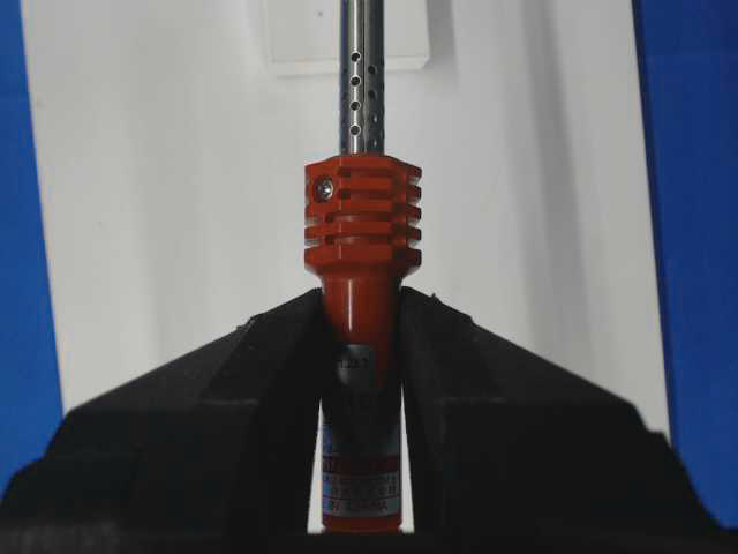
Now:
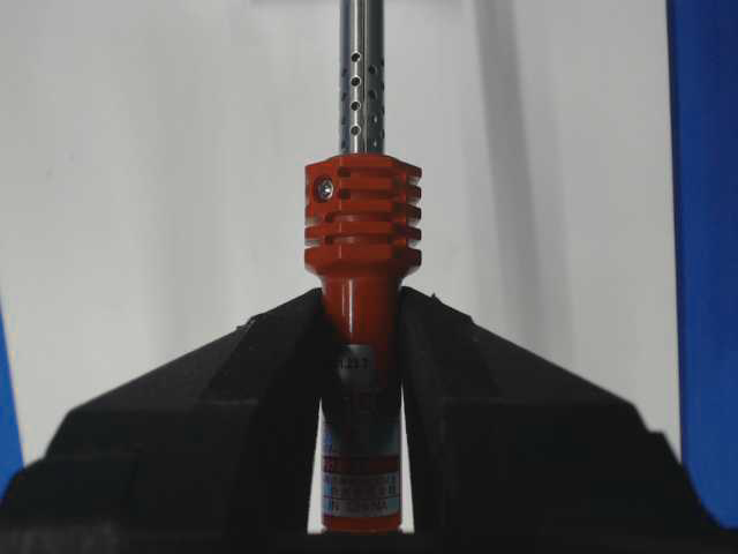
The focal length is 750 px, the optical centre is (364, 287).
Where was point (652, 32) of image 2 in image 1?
[630, 100]
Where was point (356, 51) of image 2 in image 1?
moved
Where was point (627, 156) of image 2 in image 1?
[614, 207]
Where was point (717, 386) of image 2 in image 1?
[708, 415]
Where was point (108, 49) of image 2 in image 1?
[159, 120]
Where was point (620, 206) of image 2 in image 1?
[610, 250]
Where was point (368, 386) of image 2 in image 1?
moved
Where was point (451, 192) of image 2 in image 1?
[457, 240]
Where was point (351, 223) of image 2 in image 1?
moved
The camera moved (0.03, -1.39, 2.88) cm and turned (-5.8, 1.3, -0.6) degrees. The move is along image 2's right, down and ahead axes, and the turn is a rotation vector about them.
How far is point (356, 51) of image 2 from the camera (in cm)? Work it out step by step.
In image 1: it moved, so can't triangulate
Estimated depth ≈ 15.5 cm
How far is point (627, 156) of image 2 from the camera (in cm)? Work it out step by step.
In image 1: (614, 207)
Lens distortion: small
Corrected for the turn = (614, 207) rotated by (5.8, -1.3, 0.6) degrees = (600, 133)
Parallax in x = 600 - 627 = -27 px
Pixels from centre = 600 - 364 = 236 px
Depth = (focal length * move right - pixels from centre * move ahead) / parallax = (750 * 0.03 - 236 * 2.88) / (-27) = (22.5 - 679.68) / (-27) = -657.18 / (-27) = 24.3 cm
